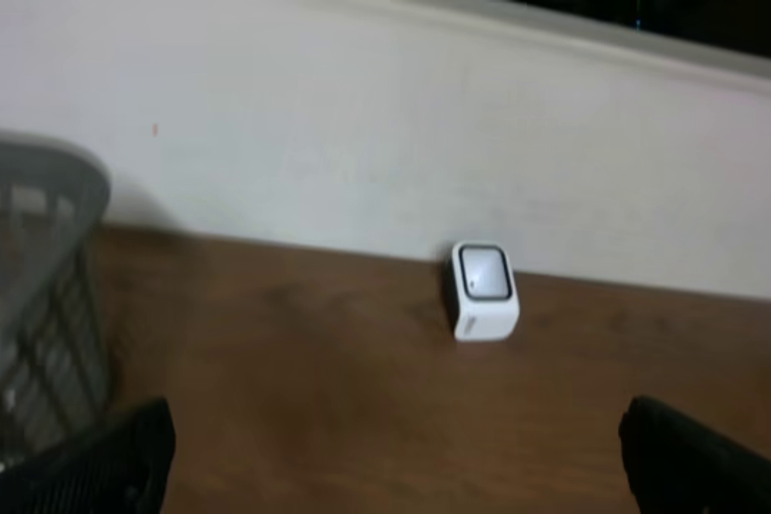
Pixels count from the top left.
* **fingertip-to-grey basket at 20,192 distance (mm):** 406
